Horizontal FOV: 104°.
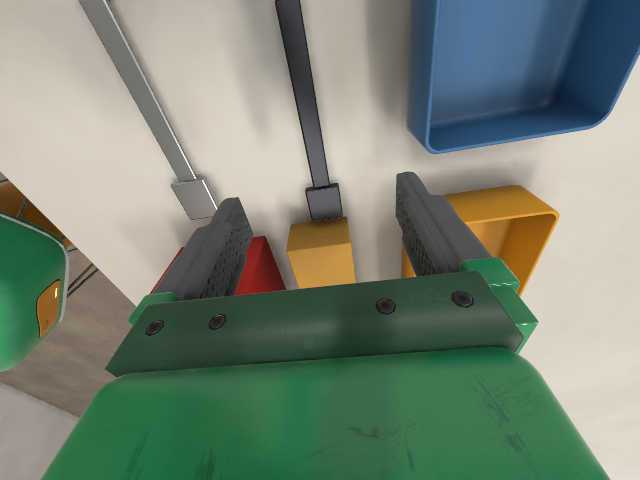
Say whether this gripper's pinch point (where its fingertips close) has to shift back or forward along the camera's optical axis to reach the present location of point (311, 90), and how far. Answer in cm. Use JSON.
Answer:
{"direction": "forward", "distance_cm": 3.3}

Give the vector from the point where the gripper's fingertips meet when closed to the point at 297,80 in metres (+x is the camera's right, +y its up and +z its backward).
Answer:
(-0.016, 0.095, -0.029)

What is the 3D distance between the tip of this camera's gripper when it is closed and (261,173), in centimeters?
10.2

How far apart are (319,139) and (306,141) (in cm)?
1.1

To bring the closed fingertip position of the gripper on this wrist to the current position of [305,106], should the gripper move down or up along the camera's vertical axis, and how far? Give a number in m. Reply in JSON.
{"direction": "up", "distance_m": 0.081}

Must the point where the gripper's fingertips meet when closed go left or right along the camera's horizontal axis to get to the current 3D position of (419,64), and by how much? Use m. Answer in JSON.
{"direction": "right", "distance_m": 0.062}

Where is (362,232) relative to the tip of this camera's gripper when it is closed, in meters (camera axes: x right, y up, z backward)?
(0.046, -0.013, -0.118)

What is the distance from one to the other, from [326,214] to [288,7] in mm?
152

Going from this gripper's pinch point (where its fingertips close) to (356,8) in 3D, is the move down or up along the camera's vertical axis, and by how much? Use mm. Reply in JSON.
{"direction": "up", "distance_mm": 127}

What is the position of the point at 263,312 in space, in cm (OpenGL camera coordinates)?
(-1.5, -1.9, -6.5)

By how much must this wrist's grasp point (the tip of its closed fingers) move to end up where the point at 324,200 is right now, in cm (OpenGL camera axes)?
(0.5, 1.7, -8.4)

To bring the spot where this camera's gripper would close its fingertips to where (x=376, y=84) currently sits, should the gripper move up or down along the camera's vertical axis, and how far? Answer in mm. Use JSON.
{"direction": "up", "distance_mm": 95}

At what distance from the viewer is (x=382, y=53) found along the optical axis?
6.86 inches

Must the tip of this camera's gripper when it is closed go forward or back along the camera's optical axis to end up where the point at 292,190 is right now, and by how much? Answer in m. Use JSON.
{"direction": "forward", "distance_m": 0.088}

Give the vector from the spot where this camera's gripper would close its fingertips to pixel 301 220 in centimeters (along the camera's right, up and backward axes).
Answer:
(-1.9, 0.0, -10.9)

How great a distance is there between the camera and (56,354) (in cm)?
215.4

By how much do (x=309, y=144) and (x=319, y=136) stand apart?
1.1 centimetres

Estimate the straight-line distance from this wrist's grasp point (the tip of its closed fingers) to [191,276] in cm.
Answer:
8.1

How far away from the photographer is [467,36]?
0.544 feet

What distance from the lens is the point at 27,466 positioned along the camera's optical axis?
2.611m
